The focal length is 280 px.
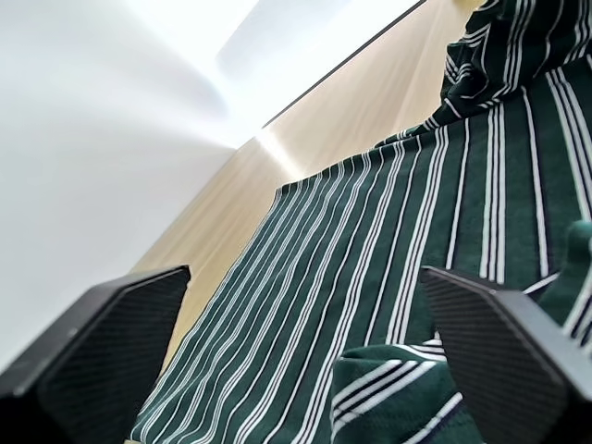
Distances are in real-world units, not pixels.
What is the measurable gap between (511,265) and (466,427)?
0.08 metres

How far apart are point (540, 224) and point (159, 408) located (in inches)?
12.45

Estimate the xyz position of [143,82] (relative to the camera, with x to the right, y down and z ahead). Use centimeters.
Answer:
(-40.0, -40.3, 71.3)

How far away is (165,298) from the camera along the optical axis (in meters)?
0.08

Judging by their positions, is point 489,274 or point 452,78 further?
point 452,78

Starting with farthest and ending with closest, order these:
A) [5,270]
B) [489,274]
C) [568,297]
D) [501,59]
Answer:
[5,270] > [501,59] > [489,274] > [568,297]

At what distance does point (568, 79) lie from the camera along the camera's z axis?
173 millimetres

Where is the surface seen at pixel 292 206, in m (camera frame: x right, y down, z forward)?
(-0.011, -0.044, 0.360)

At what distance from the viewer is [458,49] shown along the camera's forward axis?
215 millimetres

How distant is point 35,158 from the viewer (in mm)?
557

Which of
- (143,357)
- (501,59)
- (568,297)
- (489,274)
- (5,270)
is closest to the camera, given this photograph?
(143,357)

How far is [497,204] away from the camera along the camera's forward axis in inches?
6.24

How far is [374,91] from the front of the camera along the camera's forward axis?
1.399 feet

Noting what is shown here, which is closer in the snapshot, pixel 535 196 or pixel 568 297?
pixel 568 297

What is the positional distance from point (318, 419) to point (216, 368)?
5.01 inches

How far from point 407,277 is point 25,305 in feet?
2.29

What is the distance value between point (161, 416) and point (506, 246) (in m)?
0.29

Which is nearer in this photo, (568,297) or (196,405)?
(568,297)

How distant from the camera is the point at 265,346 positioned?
229 millimetres

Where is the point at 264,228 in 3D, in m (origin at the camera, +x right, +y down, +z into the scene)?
(-0.050, -0.016, 0.377)

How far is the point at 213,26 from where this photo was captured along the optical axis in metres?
0.77

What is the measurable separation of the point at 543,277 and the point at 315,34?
822 mm

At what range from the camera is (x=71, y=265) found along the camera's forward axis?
58.6 cm
